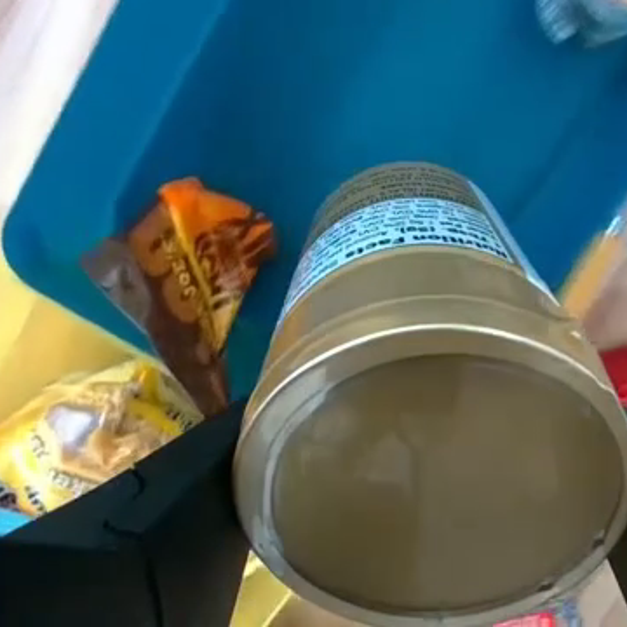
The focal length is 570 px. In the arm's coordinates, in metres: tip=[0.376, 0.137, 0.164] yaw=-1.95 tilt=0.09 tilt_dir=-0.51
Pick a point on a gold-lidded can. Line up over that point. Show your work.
Gold-lidded can: at (438, 410)
Going straight down, the gripper lands at: (424, 417)
Offset right in the picture ≈ -0.001 m
Offset up in the picture ≈ 0.017 m
Picture right, in the arm's axes = (cos(yaw), sin(yaw)) = (cos(-1.95), sin(-1.95)) = (-0.370, -0.929)
Picture up, in the arm's axes = (-sin(yaw), cos(yaw)) = (0.929, -0.370)
Move = offset right * picture right + offset up * picture up = -0.001 * (-0.370, -0.929) + 0.017 * (0.929, -0.370) = (0.016, -0.005) m
Goal = tip + move = (0.376, 0.137) + (0.016, -0.005) = (0.392, 0.132) m
Distance to move = sqrt(0.016^2 + (-0.005)^2) = 0.017 m
Lined up to begin with (within 0.02 m)? 0.017 < 0.02, so yes
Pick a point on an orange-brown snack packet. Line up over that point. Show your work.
Orange-brown snack packet: at (208, 262)
Going straight down, the gripper lands at: (424, 417)
Offset right in the picture ≈ -0.070 m
Offset up in the picture ≈ 0.014 m
Picture right, in the arm's axes = (cos(yaw), sin(yaw)) = (cos(-1.95), sin(-1.95)) = (-0.370, -0.929)
Picture up, in the arm's axes = (-sin(yaw), cos(yaw)) = (0.929, -0.370)
Move = offset right * picture right + offset up * picture up = -0.070 * (-0.370, -0.929) + 0.014 * (0.929, -0.370) = (0.039, 0.060) m
Goal = tip + move = (0.376, 0.137) + (0.039, 0.060) = (0.415, 0.197) m
Distance to move = sqrt(0.039^2 + 0.060^2) = 0.072 m
Lined up to begin with (within 0.02 m)? 0.072 >= 0.02, so no
